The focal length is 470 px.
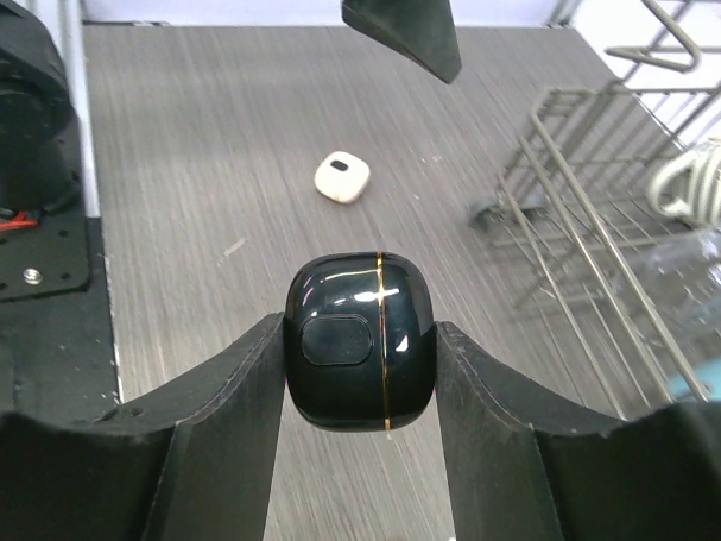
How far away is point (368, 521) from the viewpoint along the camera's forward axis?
306 millimetres

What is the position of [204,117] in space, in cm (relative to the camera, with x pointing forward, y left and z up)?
(47.1, 15.7, 15.4)

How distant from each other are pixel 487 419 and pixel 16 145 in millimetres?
345

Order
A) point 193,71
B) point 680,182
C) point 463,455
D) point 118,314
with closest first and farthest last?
point 463,455 < point 118,314 < point 680,182 < point 193,71

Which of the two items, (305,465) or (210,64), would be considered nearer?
(305,465)

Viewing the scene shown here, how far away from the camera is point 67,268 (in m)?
0.349

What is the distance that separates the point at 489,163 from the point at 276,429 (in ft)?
1.507

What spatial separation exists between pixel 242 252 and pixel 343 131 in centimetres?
18.8

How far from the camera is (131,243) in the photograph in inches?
14.96

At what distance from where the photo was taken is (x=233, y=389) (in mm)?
88

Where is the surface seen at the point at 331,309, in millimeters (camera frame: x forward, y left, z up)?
(130, 8, -11)

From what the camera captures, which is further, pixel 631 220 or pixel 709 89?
pixel 631 220

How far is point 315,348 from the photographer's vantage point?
128mm

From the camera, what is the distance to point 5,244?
34.9 centimetres

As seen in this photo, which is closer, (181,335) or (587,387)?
(181,335)

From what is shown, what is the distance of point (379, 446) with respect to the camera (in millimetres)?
333

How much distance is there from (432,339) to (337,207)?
321mm

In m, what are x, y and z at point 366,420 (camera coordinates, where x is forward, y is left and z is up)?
(0.131, -0.002, -0.042)

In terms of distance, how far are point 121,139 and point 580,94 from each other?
39.8 cm

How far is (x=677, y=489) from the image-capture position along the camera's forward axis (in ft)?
0.117

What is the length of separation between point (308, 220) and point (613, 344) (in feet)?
0.977

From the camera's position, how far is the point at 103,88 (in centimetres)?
46.3

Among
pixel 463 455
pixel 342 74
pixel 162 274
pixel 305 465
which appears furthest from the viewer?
pixel 342 74
